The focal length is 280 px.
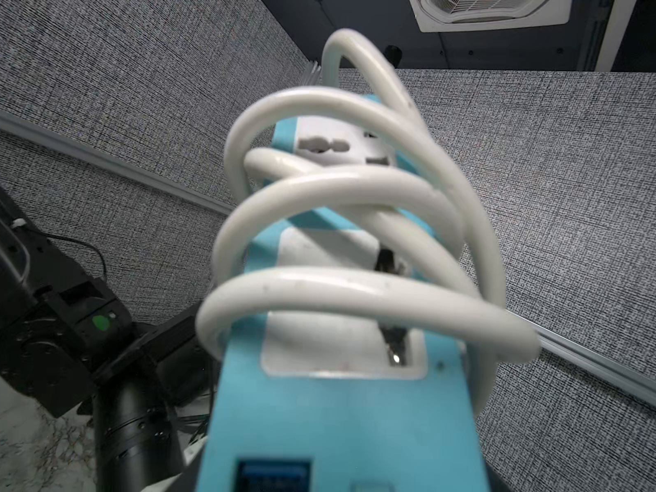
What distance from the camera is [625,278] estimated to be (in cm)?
42.1

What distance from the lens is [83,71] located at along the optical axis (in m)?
0.610

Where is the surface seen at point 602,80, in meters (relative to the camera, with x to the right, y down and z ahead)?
(0.521, -0.290, 0.489)

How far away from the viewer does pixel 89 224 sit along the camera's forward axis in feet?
2.328

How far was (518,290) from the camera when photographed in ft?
1.647

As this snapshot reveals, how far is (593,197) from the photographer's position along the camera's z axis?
0.466m

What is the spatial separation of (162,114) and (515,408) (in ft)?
3.270

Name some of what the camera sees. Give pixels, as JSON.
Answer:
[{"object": "power strip", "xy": [339, 404]}]

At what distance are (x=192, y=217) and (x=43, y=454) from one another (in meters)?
0.576

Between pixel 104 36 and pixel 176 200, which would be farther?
pixel 176 200

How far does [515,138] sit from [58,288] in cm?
74.0

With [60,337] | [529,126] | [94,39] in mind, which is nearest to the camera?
[60,337]

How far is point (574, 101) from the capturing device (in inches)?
20.03

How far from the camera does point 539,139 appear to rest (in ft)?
1.747

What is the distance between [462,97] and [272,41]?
60.1 centimetres

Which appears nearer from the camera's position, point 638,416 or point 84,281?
point 84,281

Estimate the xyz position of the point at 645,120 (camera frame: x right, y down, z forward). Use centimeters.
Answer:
(54.8, -20.0, 44.3)

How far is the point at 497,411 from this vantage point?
48.2 cm
